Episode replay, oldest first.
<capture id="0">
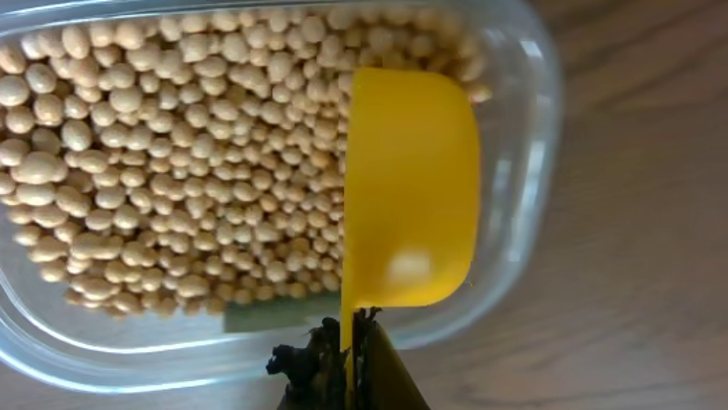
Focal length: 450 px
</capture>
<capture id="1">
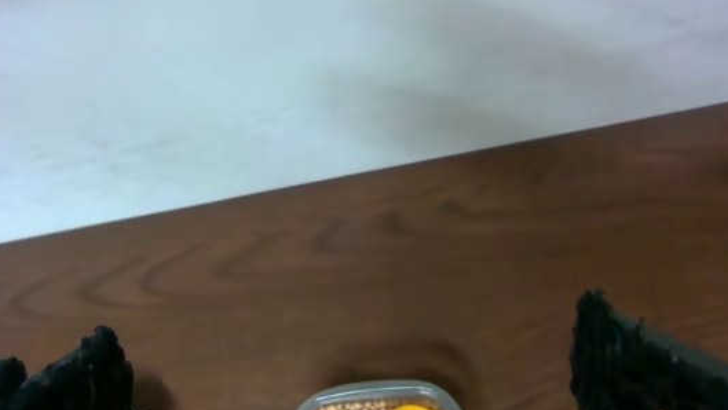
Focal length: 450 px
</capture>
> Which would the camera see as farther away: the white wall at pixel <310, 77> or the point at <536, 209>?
the point at <536, 209>
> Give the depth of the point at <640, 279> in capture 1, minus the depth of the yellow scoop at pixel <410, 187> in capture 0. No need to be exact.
421 mm
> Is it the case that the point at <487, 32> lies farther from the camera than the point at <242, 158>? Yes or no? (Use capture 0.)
no
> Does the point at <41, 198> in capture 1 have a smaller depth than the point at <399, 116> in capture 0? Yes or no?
no
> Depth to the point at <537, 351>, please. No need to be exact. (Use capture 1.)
492 mm
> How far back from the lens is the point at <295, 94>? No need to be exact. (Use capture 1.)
471 mm
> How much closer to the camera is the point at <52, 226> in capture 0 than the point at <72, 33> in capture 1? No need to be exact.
248 mm
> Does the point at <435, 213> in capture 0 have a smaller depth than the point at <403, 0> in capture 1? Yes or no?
yes
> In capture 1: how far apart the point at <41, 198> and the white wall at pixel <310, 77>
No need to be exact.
404 mm
